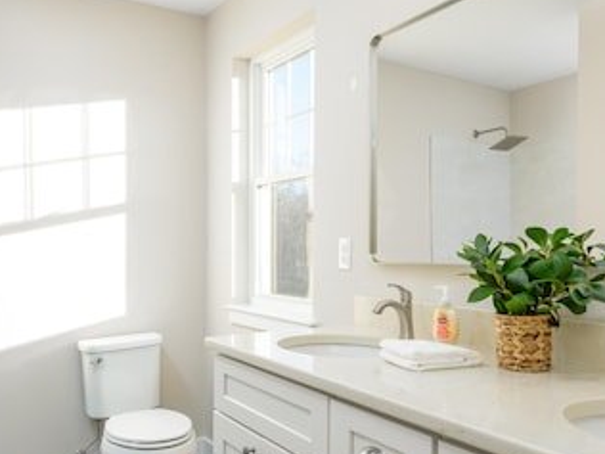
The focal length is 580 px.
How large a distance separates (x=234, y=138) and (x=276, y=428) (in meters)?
1.87

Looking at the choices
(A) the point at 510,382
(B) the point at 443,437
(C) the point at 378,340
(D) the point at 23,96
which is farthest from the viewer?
(D) the point at 23,96

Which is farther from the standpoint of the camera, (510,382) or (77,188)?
(77,188)

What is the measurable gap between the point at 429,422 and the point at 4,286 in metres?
2.42

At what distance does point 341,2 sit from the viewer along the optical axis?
7.29 ft

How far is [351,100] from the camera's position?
2.14 m

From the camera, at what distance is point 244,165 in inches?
121

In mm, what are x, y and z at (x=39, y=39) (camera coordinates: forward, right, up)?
(2897, -1270, 905)

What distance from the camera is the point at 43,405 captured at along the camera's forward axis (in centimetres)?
285

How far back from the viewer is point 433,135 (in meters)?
1.82

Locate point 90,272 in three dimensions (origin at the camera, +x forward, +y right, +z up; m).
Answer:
(2.97, -1.06, -0.24)

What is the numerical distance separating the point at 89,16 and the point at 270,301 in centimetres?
171

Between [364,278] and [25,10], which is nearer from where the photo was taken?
[364,278]

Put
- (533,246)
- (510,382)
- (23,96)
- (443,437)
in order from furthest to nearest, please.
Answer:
(23,96)
(533,246)
(510,382)
(443,437)

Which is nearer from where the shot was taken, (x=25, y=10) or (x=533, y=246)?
(x=533, y=246)

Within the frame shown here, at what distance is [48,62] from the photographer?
9.55 ft

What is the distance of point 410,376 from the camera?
4.24 feet

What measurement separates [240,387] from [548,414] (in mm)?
949

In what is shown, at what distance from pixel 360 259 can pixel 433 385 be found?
94cm

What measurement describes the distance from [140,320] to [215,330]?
394 millimetres

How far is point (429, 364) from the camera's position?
136 cm

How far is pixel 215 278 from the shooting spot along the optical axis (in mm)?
3190

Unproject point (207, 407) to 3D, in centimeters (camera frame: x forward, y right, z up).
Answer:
(322, -52, -100)
